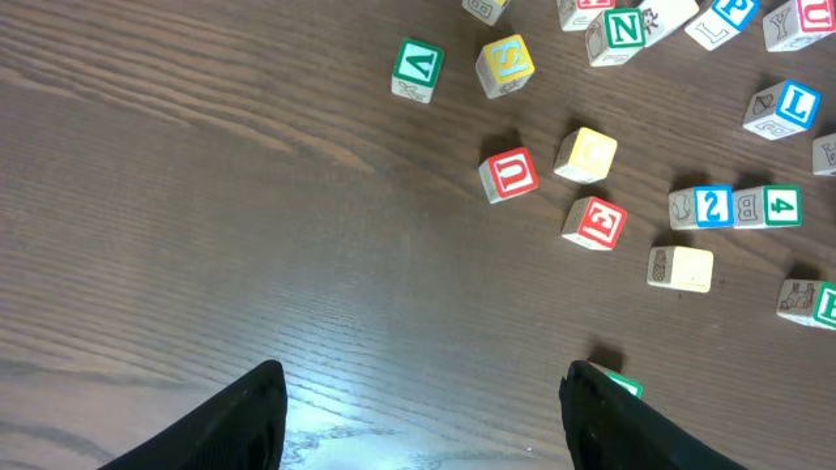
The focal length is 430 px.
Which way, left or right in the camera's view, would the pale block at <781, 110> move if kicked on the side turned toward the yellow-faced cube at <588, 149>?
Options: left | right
right
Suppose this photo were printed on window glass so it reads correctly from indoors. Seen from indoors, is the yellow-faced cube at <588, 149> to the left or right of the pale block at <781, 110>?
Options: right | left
left
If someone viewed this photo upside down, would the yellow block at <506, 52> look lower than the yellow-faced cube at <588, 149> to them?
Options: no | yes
yes
